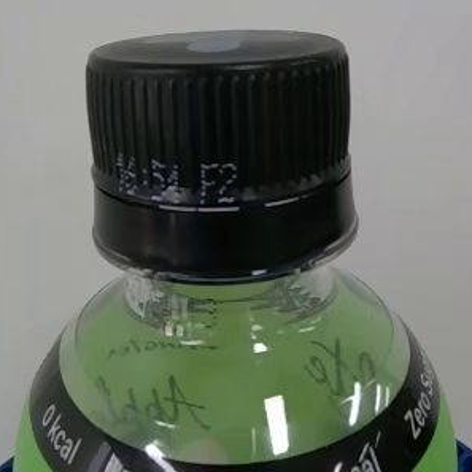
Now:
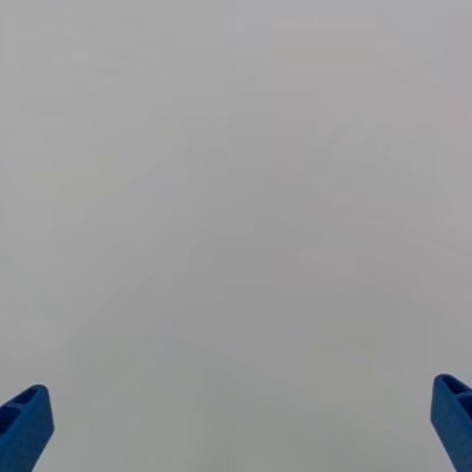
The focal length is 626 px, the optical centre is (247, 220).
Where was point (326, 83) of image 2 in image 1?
[444, 141]
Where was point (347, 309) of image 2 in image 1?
[460, 314]
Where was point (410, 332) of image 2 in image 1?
out of view
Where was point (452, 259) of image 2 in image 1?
out of view
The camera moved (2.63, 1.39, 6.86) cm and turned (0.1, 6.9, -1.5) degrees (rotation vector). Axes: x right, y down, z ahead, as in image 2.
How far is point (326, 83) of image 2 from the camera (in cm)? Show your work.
In image 1: (444, 141)
Lens distortion: small
Without the rotation = (444, 141) rotated by (-0.1, -6.9, 1.5) degrees = (366, 149)
Disparity in y = 149 - 83 = 66 px
Pixels from centre = 149 - 220 = -71 px
Depth = (focal length · move down - pixels from centre · move ahead) / disparity = (626 · 1.39 - (-71) · 6.86) / 66 = (870.14 - (-487.06)) / 66 = 1357.2 / 66 = 20.6 cm
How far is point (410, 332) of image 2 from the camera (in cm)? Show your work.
In image 1: out of view, so can't triangulate
Depth ≈ 27.1 cm
